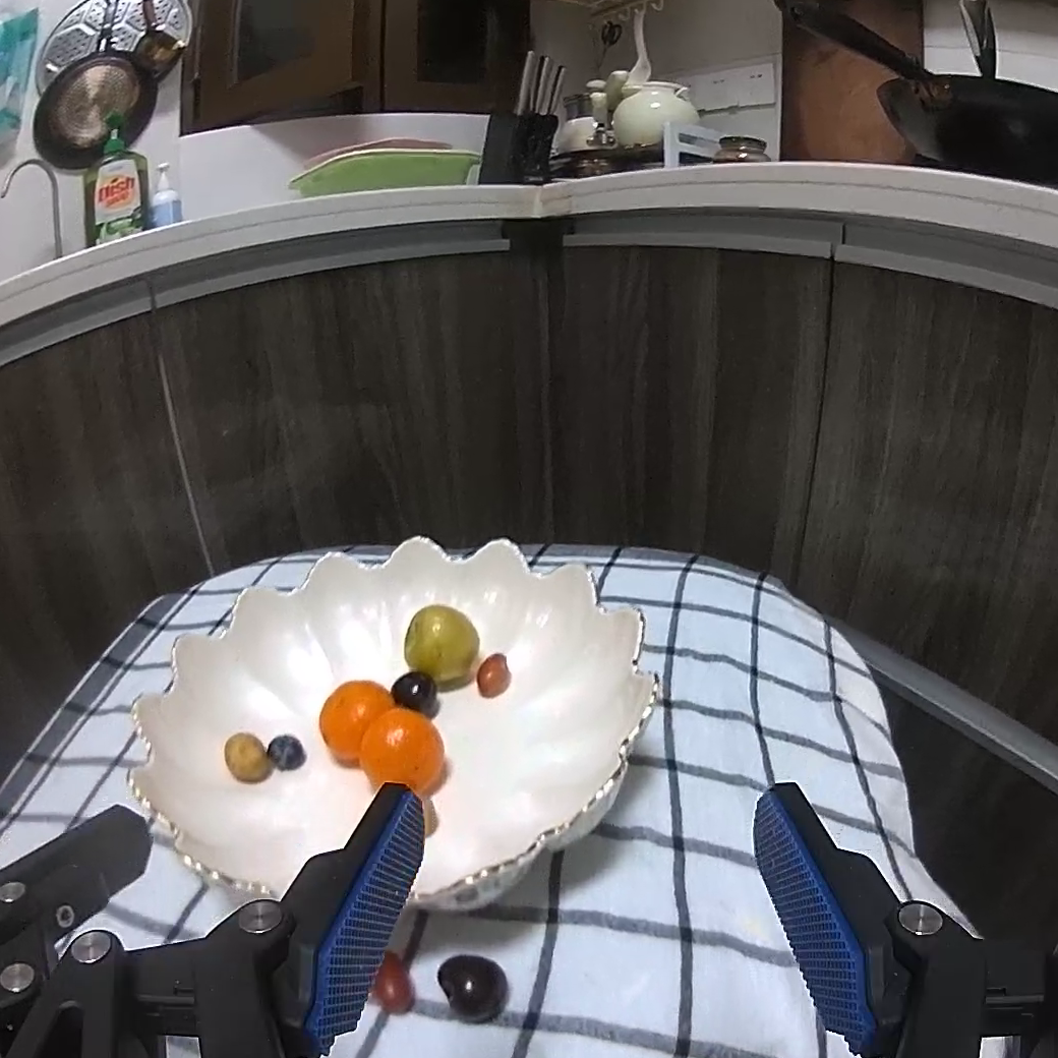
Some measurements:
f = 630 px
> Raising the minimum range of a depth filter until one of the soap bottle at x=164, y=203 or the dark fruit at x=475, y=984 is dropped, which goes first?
the dark fruit
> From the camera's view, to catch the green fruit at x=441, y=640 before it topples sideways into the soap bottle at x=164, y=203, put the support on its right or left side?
left
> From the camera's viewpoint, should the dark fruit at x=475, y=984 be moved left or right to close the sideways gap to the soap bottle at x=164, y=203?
left
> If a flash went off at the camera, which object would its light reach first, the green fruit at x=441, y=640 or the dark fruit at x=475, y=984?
the dark fruit
